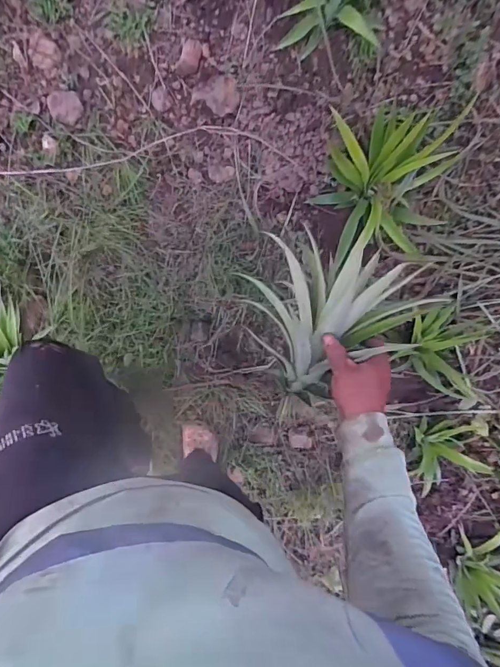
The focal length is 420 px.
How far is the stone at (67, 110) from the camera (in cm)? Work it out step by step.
Opposite edges: (47, 108), (84, 108)
Actual size ≈ 8.9 cm
Size in pixels = 84 − 47 = 37 px
Distance from the camera = focal length × actual size / size in pixels = 420 × 8.9 / 37 = 101.0 cm
